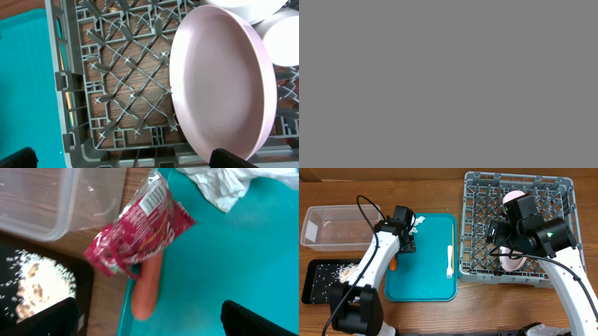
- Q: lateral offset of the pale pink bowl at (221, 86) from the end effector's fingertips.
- From here, 11.7 centimeters right.
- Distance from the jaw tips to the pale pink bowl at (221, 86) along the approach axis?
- That'd be 13.1 centimeters.
